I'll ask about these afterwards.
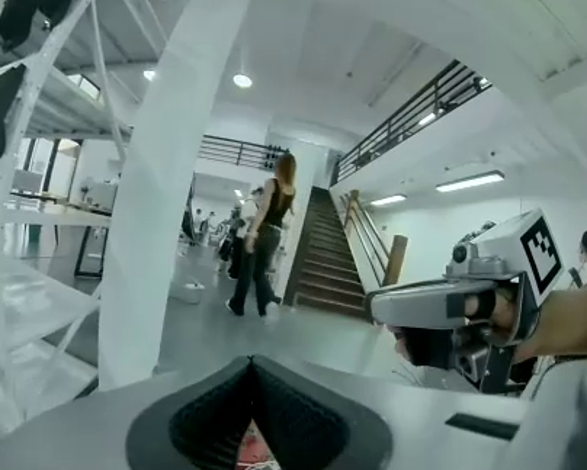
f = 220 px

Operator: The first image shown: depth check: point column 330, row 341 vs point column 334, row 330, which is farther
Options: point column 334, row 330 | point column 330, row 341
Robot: point column 334, row 330
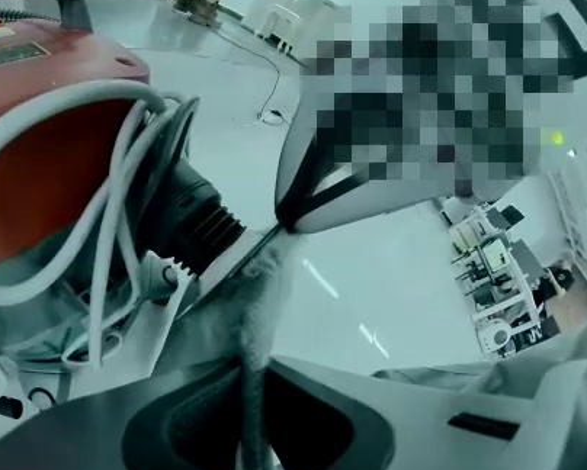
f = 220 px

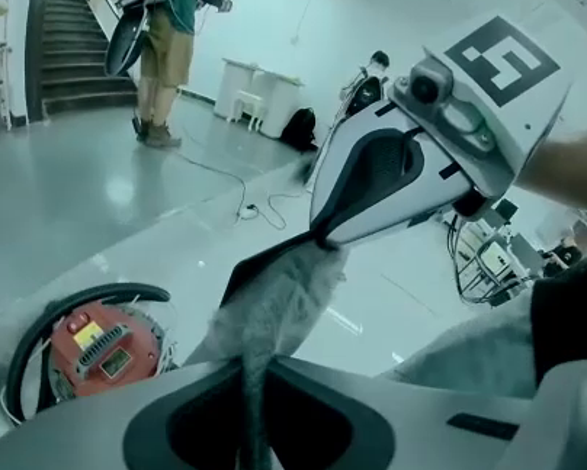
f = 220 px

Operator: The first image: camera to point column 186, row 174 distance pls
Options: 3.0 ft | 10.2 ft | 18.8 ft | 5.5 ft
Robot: 3.0 ft
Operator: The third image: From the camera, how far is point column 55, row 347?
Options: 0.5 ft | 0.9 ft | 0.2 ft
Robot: 0.9 ft
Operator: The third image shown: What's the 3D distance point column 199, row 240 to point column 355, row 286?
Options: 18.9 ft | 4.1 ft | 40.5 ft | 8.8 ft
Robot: 4.1 ft
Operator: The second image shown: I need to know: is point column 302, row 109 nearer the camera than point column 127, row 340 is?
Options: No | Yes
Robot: Yes
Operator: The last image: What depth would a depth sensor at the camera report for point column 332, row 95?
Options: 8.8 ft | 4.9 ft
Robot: 8.8 ft
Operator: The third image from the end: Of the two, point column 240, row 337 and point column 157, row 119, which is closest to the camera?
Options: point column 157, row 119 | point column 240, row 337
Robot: point column 157, row 119
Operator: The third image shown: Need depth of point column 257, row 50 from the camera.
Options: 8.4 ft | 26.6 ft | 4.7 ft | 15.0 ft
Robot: 8.4 ft
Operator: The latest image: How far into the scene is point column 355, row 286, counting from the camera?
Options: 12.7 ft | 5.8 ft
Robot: 5.8 ft
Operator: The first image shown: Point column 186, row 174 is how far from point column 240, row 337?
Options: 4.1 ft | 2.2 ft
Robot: 4.1 ft
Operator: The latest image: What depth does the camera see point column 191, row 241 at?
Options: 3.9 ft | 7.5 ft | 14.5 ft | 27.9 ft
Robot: 3.9 ft
